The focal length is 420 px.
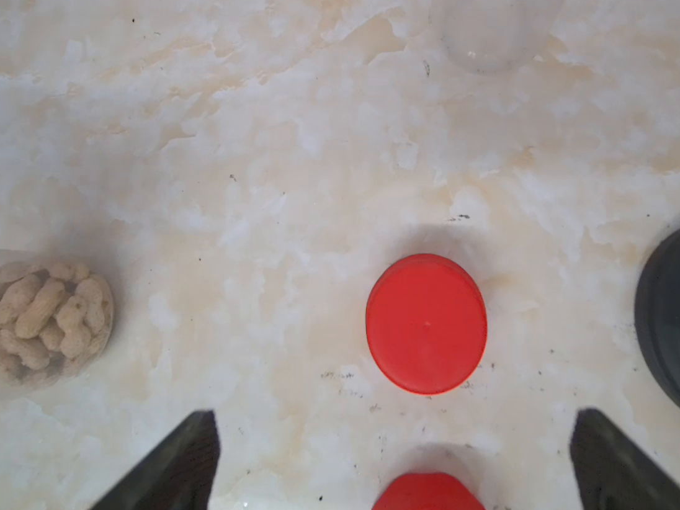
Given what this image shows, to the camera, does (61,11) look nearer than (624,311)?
No

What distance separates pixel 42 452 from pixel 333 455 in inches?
7.09

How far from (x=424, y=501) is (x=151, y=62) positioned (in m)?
0.31

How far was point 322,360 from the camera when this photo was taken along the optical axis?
26.4 centimetres

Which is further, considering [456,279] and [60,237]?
[60,237]

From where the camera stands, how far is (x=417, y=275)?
22.7 cm

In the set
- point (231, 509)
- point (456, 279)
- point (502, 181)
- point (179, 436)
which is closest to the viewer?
point (179, 436)

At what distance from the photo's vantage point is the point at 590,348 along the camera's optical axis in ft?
0.76

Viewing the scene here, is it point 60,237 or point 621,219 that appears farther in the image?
point 60,237

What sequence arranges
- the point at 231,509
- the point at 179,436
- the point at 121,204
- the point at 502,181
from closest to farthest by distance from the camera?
1. the point at 179,436
2. the point at 502,181
3. the point at 231,509
4. the point at 121,204

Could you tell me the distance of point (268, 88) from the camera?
0.28m

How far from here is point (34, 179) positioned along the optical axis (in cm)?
30.9

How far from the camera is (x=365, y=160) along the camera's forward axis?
264 mm

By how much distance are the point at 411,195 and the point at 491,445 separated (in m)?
0.14

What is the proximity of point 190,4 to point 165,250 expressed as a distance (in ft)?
0.53

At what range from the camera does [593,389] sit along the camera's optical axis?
0.23 m

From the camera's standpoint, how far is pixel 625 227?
0.23 meters

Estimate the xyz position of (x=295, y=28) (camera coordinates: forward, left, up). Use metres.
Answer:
(0.277, 0.030, 0.146)

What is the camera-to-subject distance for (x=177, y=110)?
29.1 cm

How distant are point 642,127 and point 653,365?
132mm

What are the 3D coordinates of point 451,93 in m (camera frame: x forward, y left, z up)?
(0.254, -0.073, 0.098)

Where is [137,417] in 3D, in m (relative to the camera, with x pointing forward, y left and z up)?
(0.286, 0.120, -0.090)

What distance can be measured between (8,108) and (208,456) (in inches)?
12.77
